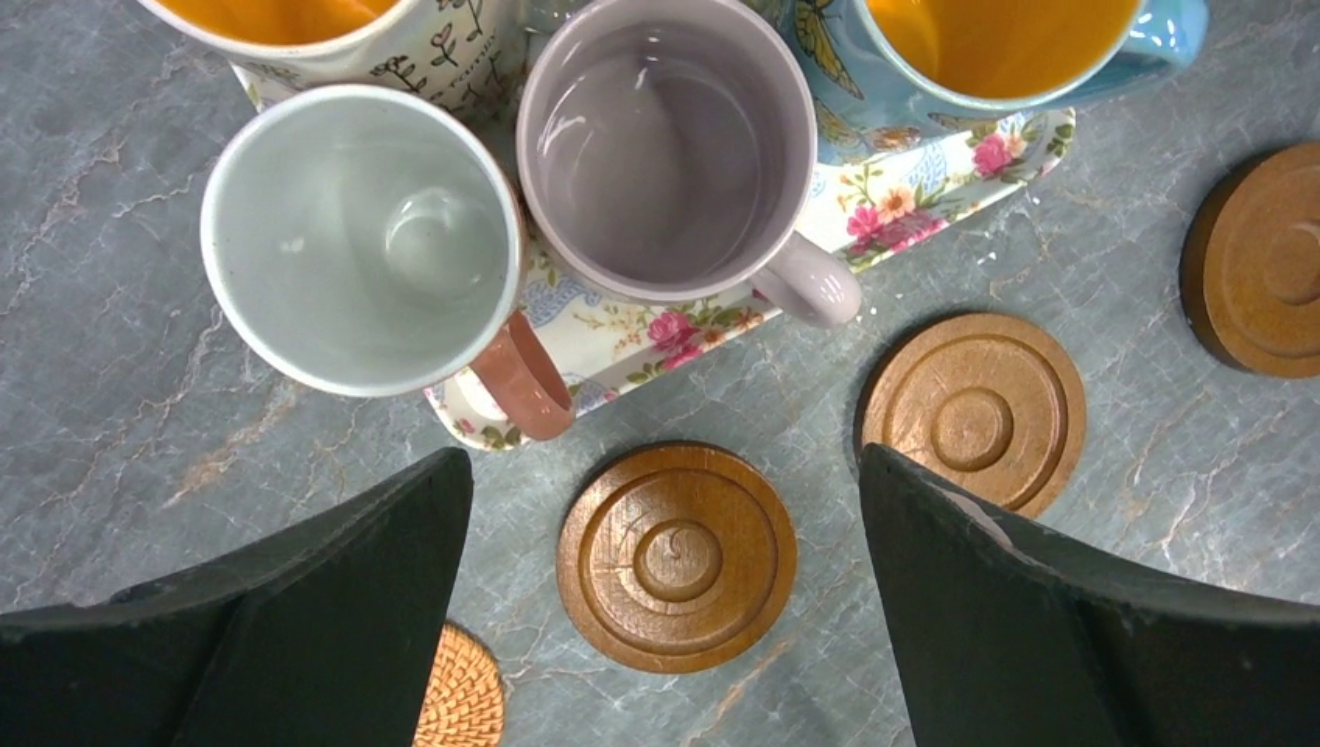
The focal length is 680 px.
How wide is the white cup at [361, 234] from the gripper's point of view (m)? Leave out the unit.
0.082
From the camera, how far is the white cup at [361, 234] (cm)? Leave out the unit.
25.0
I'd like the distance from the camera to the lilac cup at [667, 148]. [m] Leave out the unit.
0.273
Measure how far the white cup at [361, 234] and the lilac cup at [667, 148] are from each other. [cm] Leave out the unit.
12.3
